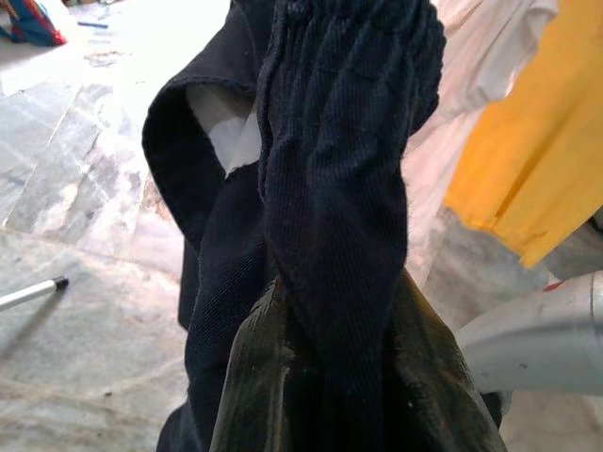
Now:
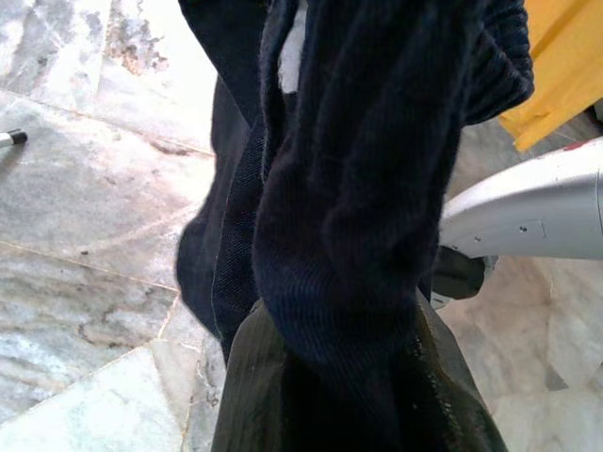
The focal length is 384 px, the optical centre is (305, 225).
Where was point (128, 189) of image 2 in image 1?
[154, 326]
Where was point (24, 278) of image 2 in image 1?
[48, 425]
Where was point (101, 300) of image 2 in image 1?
[119, 446]
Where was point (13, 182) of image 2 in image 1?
[51, 325]
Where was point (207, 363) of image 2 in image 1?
out of view
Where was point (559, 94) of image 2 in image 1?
[551, 215]
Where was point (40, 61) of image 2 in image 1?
[87, 215]
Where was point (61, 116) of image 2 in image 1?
[100, 261]
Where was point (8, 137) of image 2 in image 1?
[52, 283]
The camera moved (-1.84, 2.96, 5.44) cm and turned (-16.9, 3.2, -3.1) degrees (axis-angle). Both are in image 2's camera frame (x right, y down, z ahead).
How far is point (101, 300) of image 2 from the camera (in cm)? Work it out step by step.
Same point in image 1: (119, 446)
Lens distortion: small
Without the rotation = (119, 446) rotated by (16.9, -3.2, 3.1) degrees = (106, 308)
Disparity in y = 308 − 300 = 8 px, too small to triangulate
Depth by eye ≈ 69.2 cm
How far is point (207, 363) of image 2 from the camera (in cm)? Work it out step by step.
Same point in image 1: out of view, so can't triangulate
Depth by eye ≈ 68.9 cm
